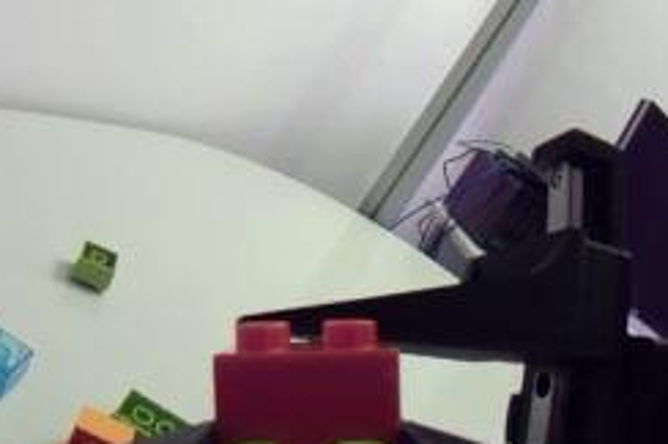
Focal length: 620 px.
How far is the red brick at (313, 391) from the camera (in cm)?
10.8
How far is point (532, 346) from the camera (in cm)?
13.4
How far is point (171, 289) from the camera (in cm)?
53.8
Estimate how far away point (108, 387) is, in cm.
38.4
